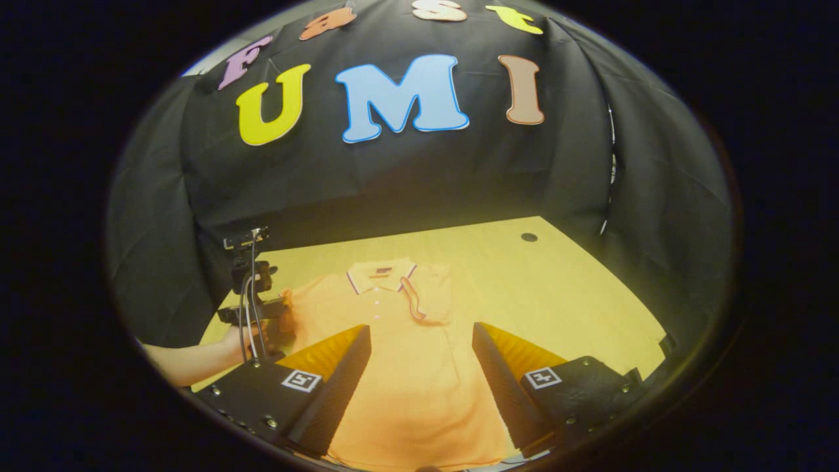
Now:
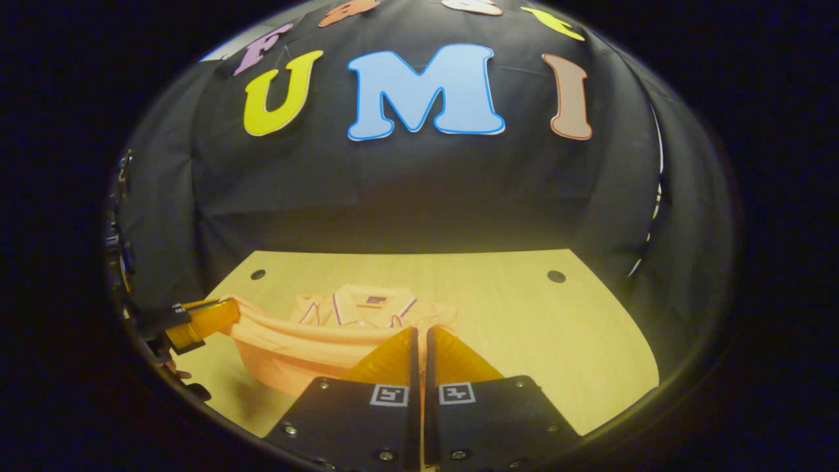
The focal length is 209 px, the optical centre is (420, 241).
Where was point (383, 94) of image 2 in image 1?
[369, 103]
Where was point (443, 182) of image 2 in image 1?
[424, 170]
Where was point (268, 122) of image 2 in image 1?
[266, 133]
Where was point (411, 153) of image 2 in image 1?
[397, 149]
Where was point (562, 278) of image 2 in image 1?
[535, 238]
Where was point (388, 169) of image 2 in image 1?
[379, 164]
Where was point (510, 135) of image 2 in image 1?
[474, 127]
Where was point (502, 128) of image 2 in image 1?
[467, 123]
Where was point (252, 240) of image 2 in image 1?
[257, 243]
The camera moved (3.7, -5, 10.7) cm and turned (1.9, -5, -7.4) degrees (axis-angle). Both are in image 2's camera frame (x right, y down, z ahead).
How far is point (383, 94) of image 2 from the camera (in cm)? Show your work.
In image 1: (369, 103)
Lens distortion: too large to triangulate
Estimated depth: about 35.2 cm
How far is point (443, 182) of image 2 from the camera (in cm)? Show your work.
In image 1: (424, 170)
Lens distortion: too large to triangulate
Estimated depth: about 46.0 cm
